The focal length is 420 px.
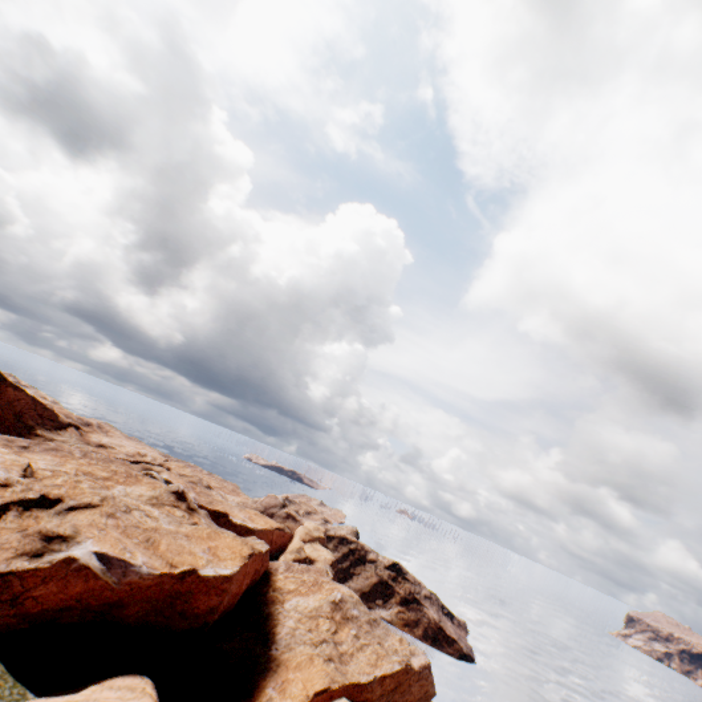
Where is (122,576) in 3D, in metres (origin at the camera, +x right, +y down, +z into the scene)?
(-17.76, 17.86, 33.74)

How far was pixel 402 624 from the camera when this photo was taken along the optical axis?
77255mm

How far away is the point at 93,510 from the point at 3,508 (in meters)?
6.89

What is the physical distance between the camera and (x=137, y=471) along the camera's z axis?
6483 cm

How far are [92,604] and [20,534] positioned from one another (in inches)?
291

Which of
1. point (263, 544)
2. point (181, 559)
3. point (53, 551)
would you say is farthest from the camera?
point (263, 544)

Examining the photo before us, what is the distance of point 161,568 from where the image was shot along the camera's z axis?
37.8 metres

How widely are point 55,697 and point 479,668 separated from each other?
240 ft

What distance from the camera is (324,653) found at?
4416cm

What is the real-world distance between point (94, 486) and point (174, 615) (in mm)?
15929

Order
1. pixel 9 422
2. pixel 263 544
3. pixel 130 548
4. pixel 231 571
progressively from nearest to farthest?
pixel 130 548
pixel 231 571
pixel 263 544
pixel 9 422

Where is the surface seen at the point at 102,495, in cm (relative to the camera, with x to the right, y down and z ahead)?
(-2503, 1494, 4424)

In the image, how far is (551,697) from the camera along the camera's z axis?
240ft

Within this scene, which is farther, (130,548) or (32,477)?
(32,477)

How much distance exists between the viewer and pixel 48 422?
73197 millimetres

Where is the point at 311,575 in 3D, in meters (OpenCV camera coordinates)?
(-5.74, 33.70, 62.33)

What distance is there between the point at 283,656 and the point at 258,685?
419cm

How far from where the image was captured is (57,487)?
42122 millimetres

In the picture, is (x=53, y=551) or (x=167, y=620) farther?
(x=167, y=620)

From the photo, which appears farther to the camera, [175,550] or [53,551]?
[175,550]

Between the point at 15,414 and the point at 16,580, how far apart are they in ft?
154

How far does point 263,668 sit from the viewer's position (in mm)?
42300

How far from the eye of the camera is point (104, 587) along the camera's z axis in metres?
32.1
